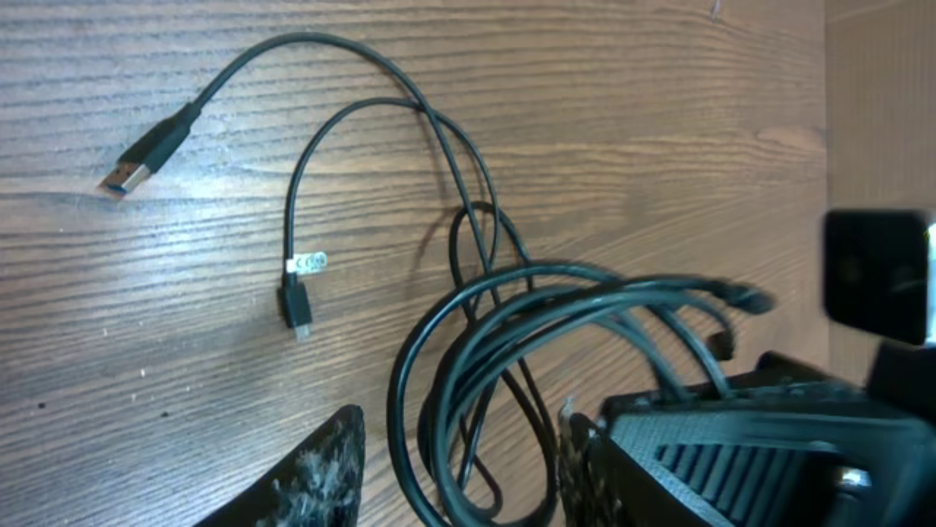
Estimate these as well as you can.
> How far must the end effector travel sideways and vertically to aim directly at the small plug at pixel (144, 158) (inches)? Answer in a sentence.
The horizontal and vertical correction to target the small plug at pixel (144, 158) is 5.3in left and 1.0in up.
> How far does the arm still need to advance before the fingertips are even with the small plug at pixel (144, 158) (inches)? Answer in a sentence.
Moving straight along its axis, the tool tip reaches the level of the small plug at pixel (144, 158) after 4.9in.
